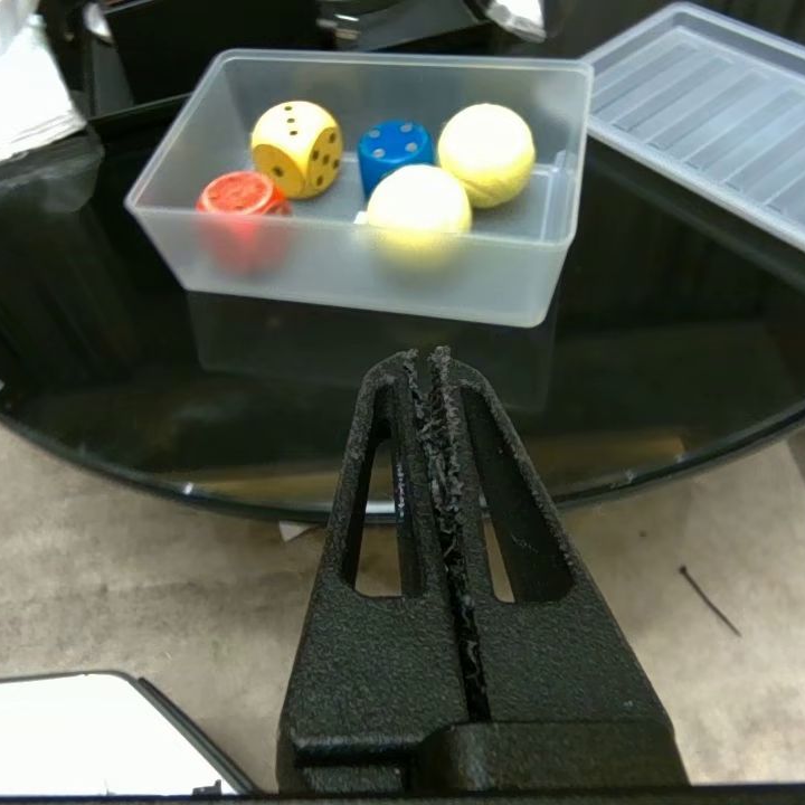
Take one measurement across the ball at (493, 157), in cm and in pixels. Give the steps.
True size ~ 6.2 cm
Endpoints: (457, 113), (521, 190)
Size in the image = sqrt((521 - 457)**2 + (190 - 113)**2) = 100 px
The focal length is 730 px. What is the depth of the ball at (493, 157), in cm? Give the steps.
Distance = focal length * true size / size in the image = 730 * 6.2 / 100 = 45.3 cm
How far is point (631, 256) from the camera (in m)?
0.46
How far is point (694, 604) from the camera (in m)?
0.73
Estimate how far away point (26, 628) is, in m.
0.80
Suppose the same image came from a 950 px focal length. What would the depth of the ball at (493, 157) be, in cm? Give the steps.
Distance = focal length * true size / size in the image = 950 * 6.2 / 100 = 58.9 cm
